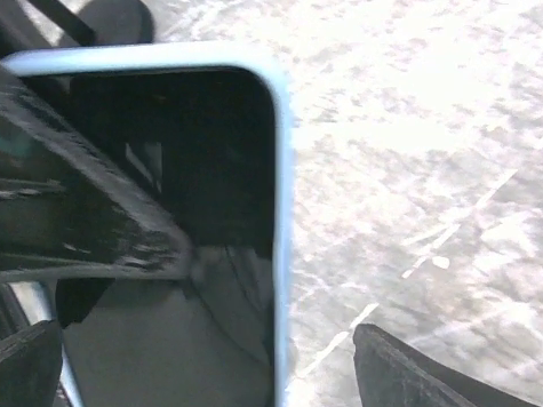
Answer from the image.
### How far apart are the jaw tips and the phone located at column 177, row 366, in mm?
Approx. 18 mm

